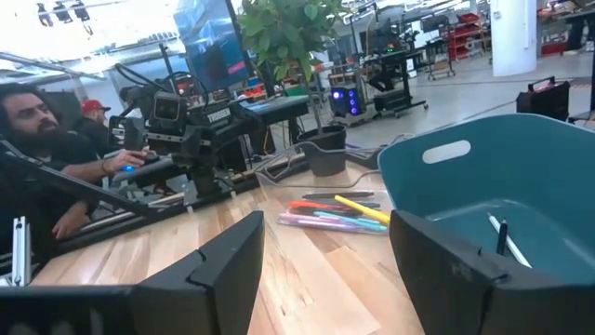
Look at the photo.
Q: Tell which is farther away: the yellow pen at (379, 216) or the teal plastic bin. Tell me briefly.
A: Looks like the yellow pen.
